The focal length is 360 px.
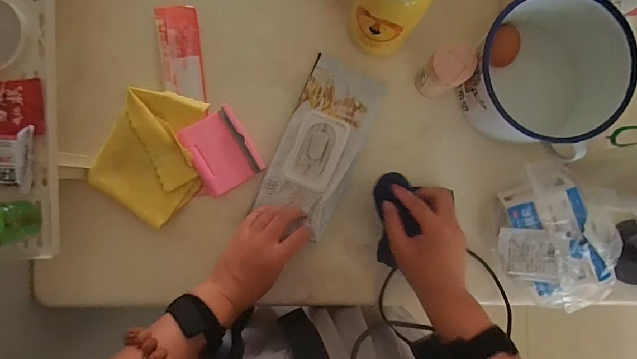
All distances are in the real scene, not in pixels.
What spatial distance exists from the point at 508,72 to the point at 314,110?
32.2cm

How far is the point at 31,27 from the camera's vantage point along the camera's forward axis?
39.2 cm

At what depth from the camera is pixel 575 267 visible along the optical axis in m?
0.44

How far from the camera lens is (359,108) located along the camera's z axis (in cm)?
46.6

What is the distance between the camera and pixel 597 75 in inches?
17.18

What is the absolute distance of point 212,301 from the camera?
38.3cm

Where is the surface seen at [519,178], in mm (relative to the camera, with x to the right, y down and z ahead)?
(260, -2, 461)

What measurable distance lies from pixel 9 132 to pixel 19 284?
228mm

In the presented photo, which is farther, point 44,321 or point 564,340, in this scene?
point 564,340

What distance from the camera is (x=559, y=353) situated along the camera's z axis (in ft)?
6.28

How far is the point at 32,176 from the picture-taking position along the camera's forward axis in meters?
0.39

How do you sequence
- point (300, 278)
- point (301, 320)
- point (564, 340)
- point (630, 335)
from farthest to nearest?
point (564, 340)
point (630, 335)
point (300, 278)
point (301, 320)

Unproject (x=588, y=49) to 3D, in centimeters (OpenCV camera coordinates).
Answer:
(33.2, -16.0, 44.0)

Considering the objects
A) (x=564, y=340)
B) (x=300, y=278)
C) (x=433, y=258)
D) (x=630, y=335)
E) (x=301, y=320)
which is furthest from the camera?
(x=564, y=340)

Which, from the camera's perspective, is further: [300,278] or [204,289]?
[300,278]

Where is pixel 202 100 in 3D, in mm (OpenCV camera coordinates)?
(-157, -106, 483)

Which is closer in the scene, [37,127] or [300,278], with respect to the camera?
[37,127]

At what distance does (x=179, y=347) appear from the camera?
1.080 feet

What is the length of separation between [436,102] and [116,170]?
43.9 centimetres

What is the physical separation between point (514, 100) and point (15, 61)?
66.4cm

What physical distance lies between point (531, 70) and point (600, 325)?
183.7 centimetres

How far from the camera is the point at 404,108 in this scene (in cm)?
49.3

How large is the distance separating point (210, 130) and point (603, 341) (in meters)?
2.15
